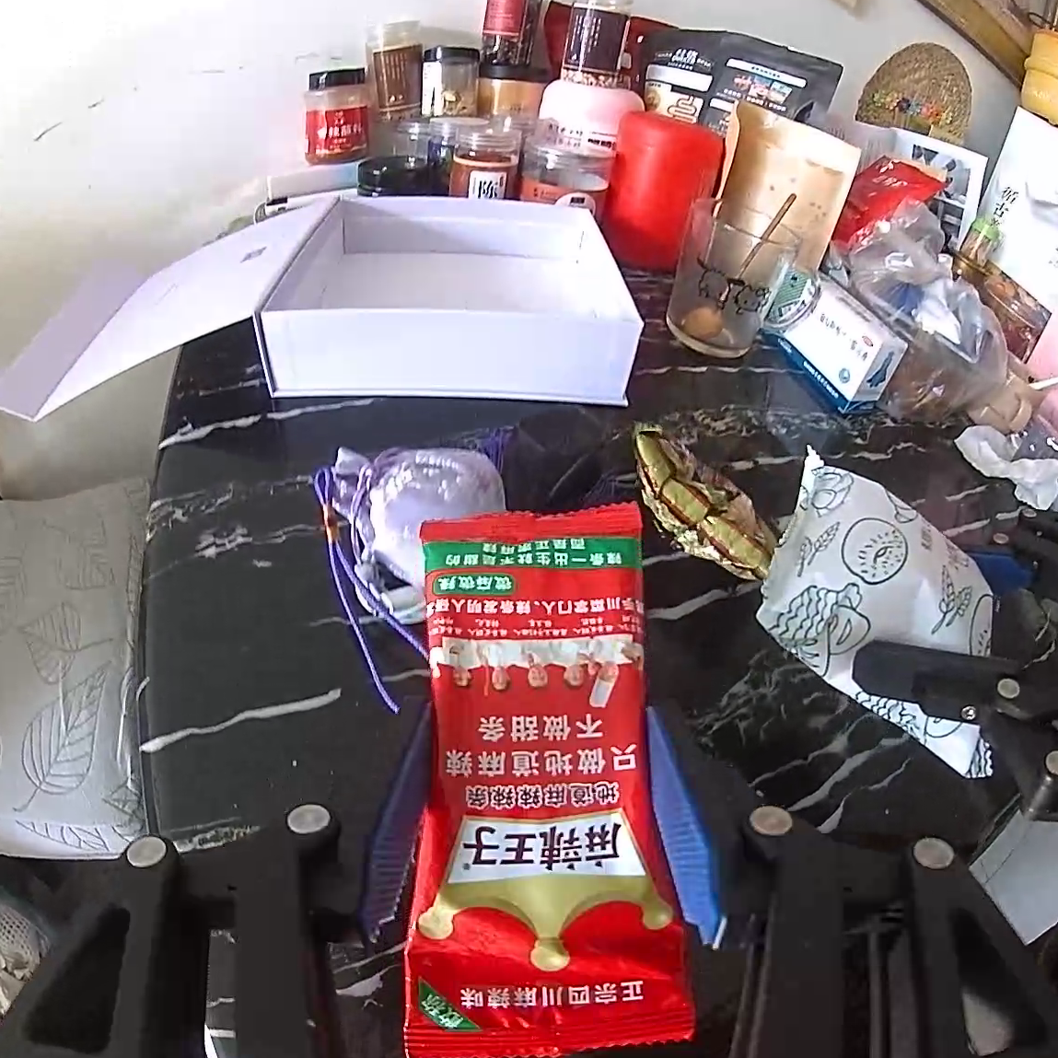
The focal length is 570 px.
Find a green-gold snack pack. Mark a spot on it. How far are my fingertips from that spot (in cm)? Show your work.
Where the fingertips would meet: pixel (540, 704), depth ≈ 13.1 cm
Green-gold snack pack: pixel (697, 508), depth ≈ 24.0 cm
Forward = object depth - fingertip depth = 24.0 - 13.1 = 10.9 cm
Right of the fingertips ≈ 6.8 cm
Down from the fingertips ≈ -5.6 cm
Distance = √(forward² + right² + down²) = √(10.9² + 6.8² + (-5.6)²) = 14.0 cm
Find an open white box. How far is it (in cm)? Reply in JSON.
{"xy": [448, 319], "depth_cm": 29.6}
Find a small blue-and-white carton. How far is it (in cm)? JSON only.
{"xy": [844, 347], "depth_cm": 38.4}
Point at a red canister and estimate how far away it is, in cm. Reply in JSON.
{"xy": [665, 186], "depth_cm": 43.5}
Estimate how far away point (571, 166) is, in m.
0.420
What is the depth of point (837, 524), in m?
0.154
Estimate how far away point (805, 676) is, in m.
0.252
